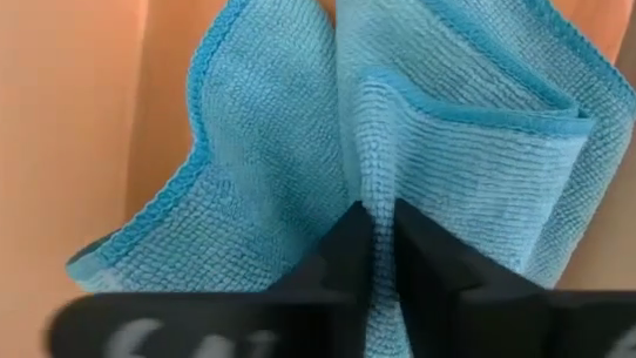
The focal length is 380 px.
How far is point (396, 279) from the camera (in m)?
0.092
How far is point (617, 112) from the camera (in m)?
0.115
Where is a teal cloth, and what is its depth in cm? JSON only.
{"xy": [451, 106], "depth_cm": 10.3}
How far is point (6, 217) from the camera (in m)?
0.141
